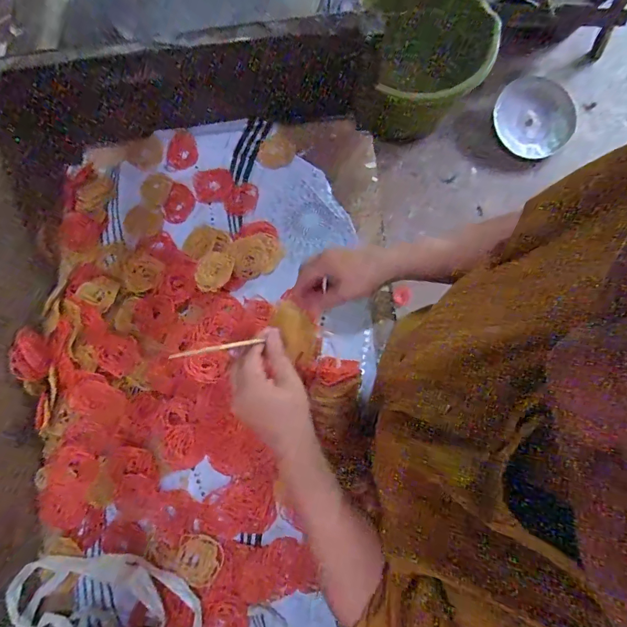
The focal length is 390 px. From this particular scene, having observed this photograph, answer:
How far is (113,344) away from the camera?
586 mm

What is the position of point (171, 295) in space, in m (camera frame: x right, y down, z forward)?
(-0.220, -0.028, 0.607)

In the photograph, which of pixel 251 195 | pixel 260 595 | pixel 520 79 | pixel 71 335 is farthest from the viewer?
pixel 520 79

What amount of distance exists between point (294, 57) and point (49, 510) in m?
0.769

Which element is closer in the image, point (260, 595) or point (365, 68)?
point (260, 595)

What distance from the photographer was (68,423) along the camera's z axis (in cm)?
56.6

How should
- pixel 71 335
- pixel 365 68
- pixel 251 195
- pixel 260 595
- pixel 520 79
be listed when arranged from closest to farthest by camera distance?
pixel 260 595 < pixel 71 335 < pixel 251 195 < pixel 365 68 < pixel 520 79

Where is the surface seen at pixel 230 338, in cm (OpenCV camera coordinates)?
(-12.5, 3.8, 59.1)

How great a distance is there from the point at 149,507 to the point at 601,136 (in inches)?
66.76

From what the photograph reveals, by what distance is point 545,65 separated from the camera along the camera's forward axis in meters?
1.399

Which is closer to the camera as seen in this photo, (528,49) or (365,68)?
(365,68)

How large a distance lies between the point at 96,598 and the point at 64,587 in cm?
5.0

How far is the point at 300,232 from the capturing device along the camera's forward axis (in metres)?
0.636

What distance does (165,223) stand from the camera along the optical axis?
25.92 inches

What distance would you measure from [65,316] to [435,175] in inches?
50.34

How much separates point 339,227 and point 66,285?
0.431m

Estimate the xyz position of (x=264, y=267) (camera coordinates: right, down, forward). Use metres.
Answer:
(-0.078, -0.073, 0.623)

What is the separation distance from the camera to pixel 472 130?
1446 mm

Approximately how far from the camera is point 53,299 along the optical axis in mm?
587

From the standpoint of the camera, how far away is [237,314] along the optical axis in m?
0.604

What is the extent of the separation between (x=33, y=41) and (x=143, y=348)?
2.245 ft

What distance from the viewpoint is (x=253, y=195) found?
663mm

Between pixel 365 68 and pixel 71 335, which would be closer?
pixel 71 335
